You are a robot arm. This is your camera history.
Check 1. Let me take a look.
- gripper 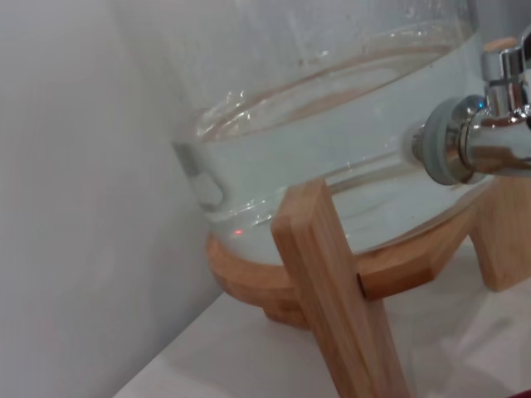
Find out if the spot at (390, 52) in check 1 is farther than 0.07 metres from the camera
yes

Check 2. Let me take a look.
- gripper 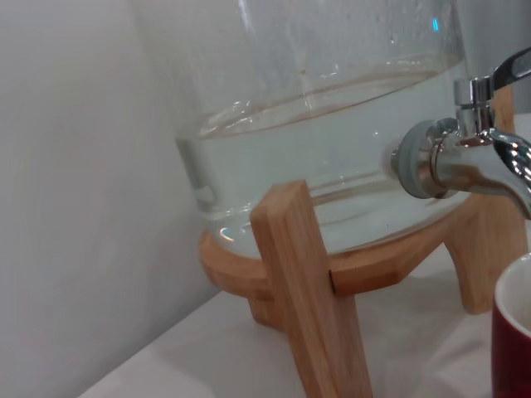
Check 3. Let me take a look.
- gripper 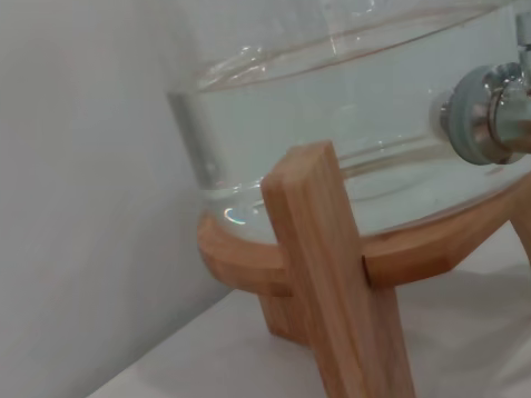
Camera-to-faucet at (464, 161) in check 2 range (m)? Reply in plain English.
0.188 metres or so.

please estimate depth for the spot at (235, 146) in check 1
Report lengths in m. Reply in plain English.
About 0.195 metres from the camera.

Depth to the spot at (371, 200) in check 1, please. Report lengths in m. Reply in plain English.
It's 0.195 metres away.

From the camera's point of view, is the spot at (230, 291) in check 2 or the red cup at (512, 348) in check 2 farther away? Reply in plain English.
My answer is the spot at (230, 291) in check 2.

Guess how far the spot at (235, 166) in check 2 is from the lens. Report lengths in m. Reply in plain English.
That's 0.218 metres.

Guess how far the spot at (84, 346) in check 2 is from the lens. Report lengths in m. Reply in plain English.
The camera is 0.365 metres from the spot at (84, 346) in check 2.

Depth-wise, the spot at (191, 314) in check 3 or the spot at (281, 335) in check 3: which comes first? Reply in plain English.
The spot at (281, 335) in check 3 is nearer.

